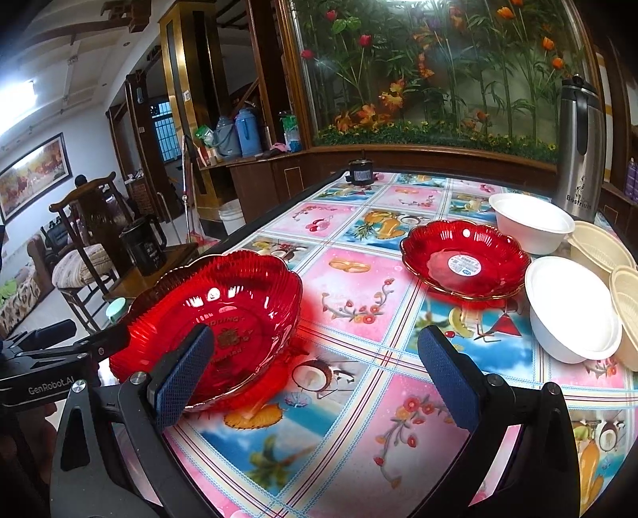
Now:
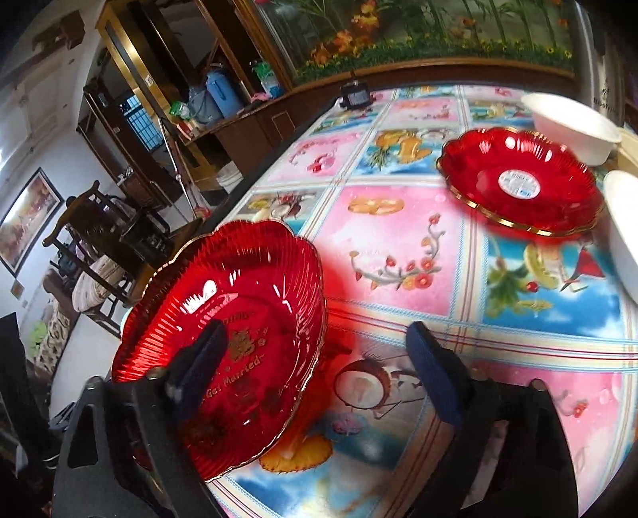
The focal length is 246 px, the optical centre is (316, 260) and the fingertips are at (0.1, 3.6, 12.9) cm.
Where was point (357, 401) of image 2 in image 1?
[306, 385]
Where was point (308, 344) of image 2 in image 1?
[279, 344]
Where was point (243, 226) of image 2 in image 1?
[250, 256]
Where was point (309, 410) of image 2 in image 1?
[271, 387]
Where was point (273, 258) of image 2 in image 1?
[268, 283]
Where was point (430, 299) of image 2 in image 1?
[370, 330]
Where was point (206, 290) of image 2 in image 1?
[209, 295]
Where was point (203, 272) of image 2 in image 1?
[209, 282]
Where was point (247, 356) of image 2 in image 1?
[232, 346]
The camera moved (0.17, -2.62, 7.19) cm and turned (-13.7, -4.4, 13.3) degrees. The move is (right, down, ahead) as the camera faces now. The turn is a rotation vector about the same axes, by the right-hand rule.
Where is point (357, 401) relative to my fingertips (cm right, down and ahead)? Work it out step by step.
Match in image 1: (306, 385)
Lens distortion: significant, but it mostly cancels in the depth
Corrected for the turn = (306, 385) rotated by (13.7, 4.4, -13.3) degrees = (345, 316)
Disparity in y = 316 - 401 = -85 px
Pixels from centre = 316 - 260 = 56 px
Depth = (focal length * move down - pixels from centre * move ahead) / disparity = (246 * (-2.62) - 56 * 7.19) / (-85) = (-644.52 - 402.64) / (-85) = -1047.16 / (-85) = 12.3 cm
Right of the camera ~ 2.4 cm
Down from the camera ~ 8.0 cm
Offset = (right, down, depth) - fingertips = (2.4, 8.0, 12.3) - (0.1, 3.6, 12.9) = (2.3, 4.4, -0.6) cm
Between the fingers? no
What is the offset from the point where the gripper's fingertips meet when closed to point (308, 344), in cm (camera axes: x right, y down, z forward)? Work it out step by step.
Match in image 1: (279, 344)
Lens distortion: small
Corrected for the turn = (279, 344) rotated by (13.7, 4.4, -13.3) degrees = (312, 286)
Disparity in y = 286 - 344 = -58 px
Pixels from centre = 286 - 260 = 26 px
Depth = (focal length * move down - pixels from centre * move ahead) / disparity = (246 * (-2.62) - 26 * 7.19) / (-58) = (-644.52 - 186.94) / (-58) = -831.46 / (-58) = 14.3 cm
Right of the camera ~ -0.5 cm
Down from the camera ~ 5.1 cm
Offset = (right, down, depth) - fingertips = (-0.5, 5.1, 14.3) - (0.1, 3.6, 12.9) = (-0.6, 1.5, 1.4) cm
Between the fingers? maybe
